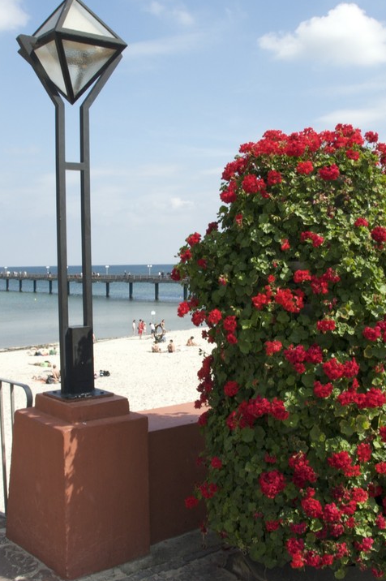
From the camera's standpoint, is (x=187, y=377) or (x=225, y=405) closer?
(x=225, y=405)

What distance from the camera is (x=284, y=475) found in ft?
10.3

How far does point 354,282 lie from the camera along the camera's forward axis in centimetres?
304

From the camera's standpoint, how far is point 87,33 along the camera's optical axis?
376 cm

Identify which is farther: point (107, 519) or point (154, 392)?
point (154, 392)

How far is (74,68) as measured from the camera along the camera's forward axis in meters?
3.89

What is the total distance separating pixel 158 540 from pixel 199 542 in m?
0.27

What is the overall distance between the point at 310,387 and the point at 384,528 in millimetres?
765

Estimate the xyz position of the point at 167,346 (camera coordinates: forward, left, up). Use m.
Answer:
(28.95, 1.19, -2.59)

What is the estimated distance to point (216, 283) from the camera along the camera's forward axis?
340 centimetres

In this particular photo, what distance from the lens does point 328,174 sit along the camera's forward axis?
3194 millimetres

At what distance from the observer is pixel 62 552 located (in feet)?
11.5

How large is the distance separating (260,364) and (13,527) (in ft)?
6.74

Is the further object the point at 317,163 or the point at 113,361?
the point at 113,361

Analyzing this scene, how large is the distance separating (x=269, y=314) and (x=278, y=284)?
172 millimetres

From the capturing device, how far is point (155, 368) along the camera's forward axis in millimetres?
22250

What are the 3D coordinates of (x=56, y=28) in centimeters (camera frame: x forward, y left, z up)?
(361, 80, 154)

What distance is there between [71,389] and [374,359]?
1.85m

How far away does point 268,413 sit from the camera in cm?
305

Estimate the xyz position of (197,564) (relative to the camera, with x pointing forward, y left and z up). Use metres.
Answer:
(3.79, -0.03, -1.66)

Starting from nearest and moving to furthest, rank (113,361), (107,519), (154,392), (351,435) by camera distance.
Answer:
(351,435) < (107,519) < (154,392) < (113,361)

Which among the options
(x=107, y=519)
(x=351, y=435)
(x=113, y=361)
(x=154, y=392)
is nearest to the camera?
(x=351, y=435)

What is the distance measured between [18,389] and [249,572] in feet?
47.4
